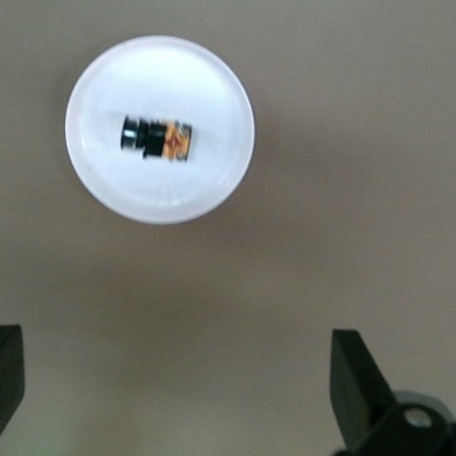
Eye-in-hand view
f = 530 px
The white plate at (x=151, y=78): still ahead of the fingertips after they advance 20 centimeters in the direction they face?
Answer:
yes
If the jaws kept going straight ahead, would they pass within 5 centimeters of the white plate at (x=151, y=78)?
Answer:
no
